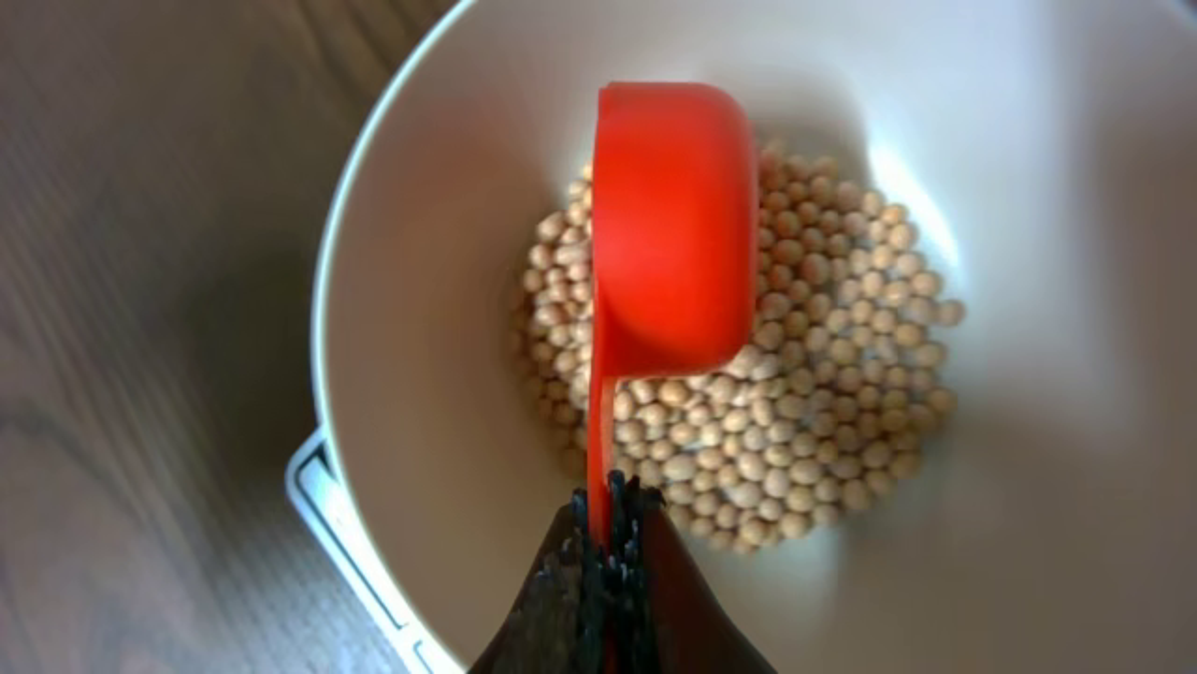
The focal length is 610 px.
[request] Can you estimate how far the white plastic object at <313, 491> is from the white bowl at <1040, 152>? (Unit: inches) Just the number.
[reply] 9.1
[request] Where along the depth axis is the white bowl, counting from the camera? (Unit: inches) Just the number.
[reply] 4.8
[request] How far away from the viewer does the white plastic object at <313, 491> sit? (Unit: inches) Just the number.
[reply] 8.4
